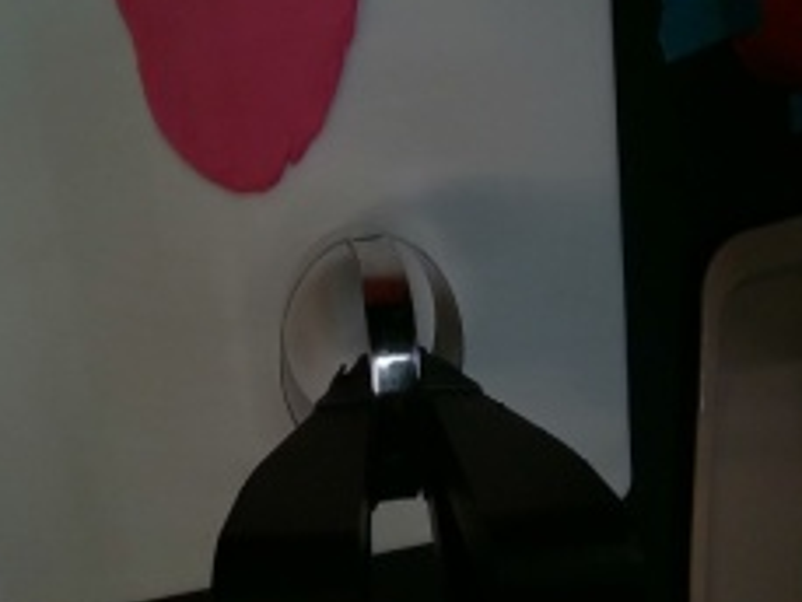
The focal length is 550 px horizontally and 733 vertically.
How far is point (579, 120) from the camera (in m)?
0.218
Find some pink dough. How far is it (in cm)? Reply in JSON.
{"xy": [239, 29], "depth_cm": 20.5}
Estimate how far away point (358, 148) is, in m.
0.216
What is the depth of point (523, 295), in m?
0.229
